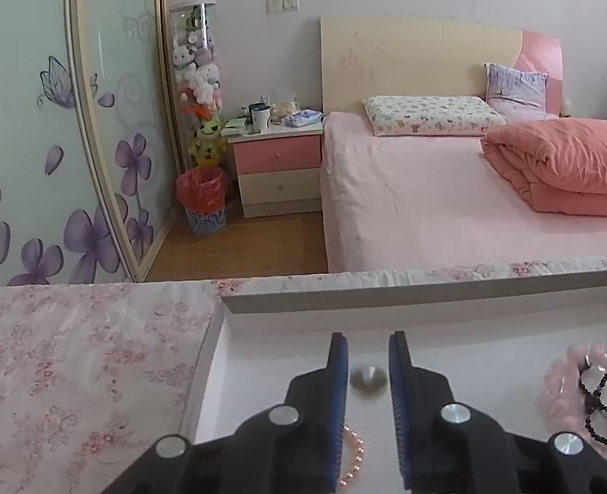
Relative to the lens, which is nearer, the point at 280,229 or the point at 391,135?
the point at 391,135

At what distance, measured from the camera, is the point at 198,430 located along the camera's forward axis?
0.169 meters

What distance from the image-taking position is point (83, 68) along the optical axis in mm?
1068

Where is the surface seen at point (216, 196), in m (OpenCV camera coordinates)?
(-0.440, -0.253, 1.817)

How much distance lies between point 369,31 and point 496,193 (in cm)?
120.5

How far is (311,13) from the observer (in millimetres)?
1723

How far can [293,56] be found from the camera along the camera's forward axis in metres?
1.853

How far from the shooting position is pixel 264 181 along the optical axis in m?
1.858

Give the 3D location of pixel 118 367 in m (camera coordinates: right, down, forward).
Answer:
(-0.138, 0.085, 0.235)

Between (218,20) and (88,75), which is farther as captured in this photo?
(218,20)

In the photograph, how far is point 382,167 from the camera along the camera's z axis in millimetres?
1300

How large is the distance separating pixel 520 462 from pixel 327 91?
2.017 meters

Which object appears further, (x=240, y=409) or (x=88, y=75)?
(x=88, y=75)

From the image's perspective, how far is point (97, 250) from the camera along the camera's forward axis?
1.286 meters

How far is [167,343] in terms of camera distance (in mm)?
254

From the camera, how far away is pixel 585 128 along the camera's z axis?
36.61 inches

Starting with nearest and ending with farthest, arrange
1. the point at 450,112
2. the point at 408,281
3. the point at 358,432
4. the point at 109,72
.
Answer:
the point at 358,432 → the point at 408,281 → the point at 109,72 → the point at 450,112

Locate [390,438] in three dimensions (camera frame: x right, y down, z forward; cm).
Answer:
(4.3, 10.2, 17.4)

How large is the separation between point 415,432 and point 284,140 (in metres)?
1.767

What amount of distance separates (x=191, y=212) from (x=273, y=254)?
1.693 feet

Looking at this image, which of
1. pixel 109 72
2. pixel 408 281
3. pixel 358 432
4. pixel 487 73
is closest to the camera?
pixel 358 432

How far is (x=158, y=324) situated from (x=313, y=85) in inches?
75.99

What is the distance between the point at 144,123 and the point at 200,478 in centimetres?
189.7
